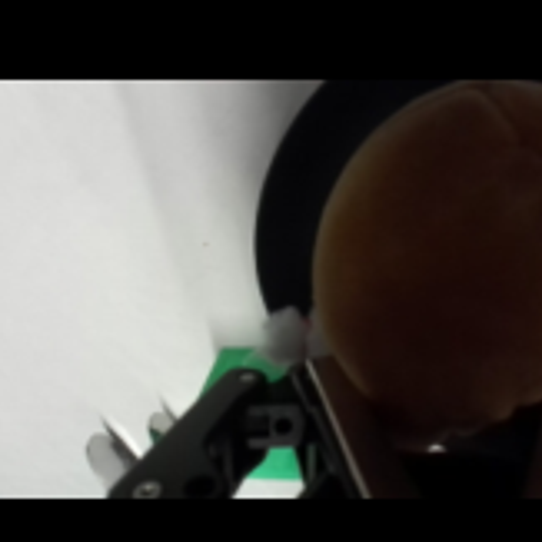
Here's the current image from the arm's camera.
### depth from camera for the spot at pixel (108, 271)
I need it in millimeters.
251 mm from the camera.

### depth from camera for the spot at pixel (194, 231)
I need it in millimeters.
234 mm from the camera.

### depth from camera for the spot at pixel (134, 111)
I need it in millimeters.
216 mm from the camera.

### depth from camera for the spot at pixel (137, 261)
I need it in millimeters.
245 mm from the camera.

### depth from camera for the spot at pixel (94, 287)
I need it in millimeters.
256 mm from the camera.

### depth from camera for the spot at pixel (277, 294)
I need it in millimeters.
177 mm from the camera.

